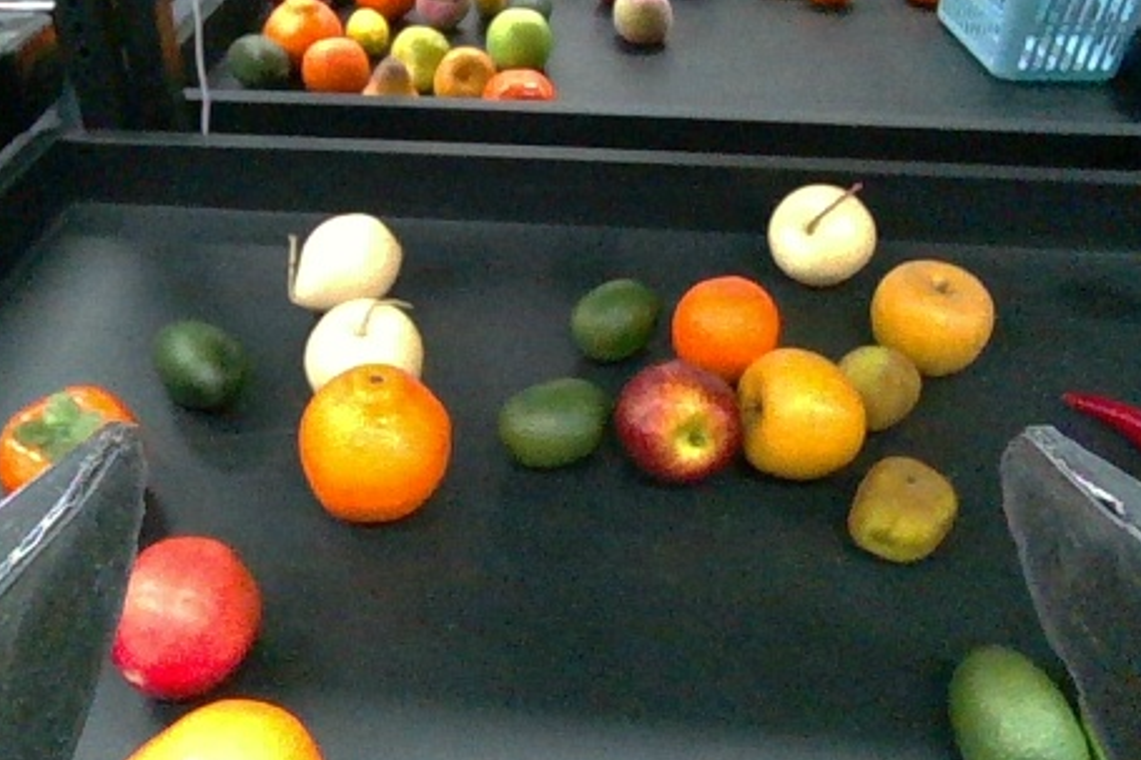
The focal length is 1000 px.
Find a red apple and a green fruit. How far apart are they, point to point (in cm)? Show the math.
Red apple: pixel (191, 613), depth ≈ 50.1 cm
Green fruit: pixel (552, 425), depth ≈ 65.6 cm
Offset across the image ≈ 20.3 cm
Depth offset = 65.6 − 50.1 = 15.5 cm
Distance = √(offset across the image² + depth offset²) = √(20.3² + 15.5²) = 25.5 cm
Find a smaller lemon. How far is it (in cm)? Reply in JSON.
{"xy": [369, 31], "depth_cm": 132.6}
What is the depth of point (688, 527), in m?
0.627
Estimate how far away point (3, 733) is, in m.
0.076
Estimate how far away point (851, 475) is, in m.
0.663
